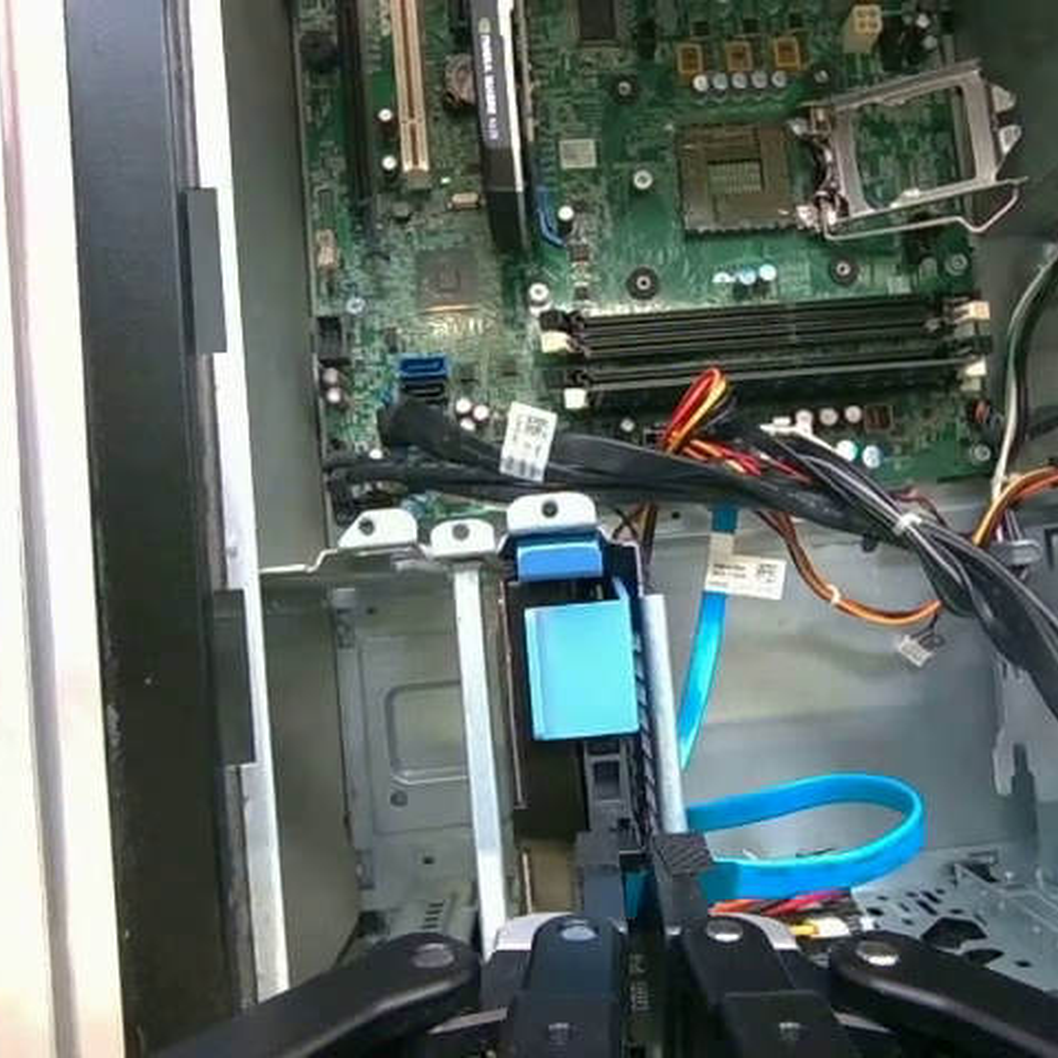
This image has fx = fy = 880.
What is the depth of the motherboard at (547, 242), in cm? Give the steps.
Physical span ≈ 24.2 cm
Edges: (309, 242), (968, 242)
Apparent span = 968 - 309 = 659 px
Depth = focal length * physical span / apparent span = 880 * 24.2 / 659 = 32.3 cm
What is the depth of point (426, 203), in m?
0.319
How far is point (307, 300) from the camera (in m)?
0.309
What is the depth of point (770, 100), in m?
0.326
